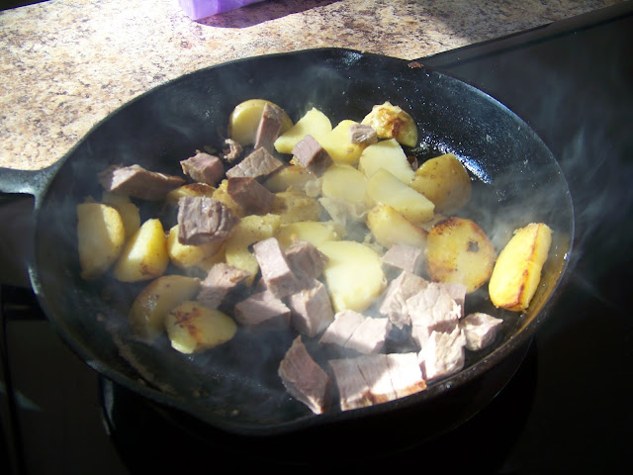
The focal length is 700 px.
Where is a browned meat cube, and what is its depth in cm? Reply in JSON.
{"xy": [138, 182], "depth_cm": 40.4}
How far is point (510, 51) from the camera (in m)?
0.551
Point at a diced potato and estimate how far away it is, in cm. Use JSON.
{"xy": [520, 267], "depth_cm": 36.8}
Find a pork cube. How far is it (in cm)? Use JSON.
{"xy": [305, 378], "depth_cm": 33.0}
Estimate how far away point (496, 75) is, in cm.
53.5
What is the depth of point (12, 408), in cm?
34.5
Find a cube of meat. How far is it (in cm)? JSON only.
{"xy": [376, 378], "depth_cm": 33.7}
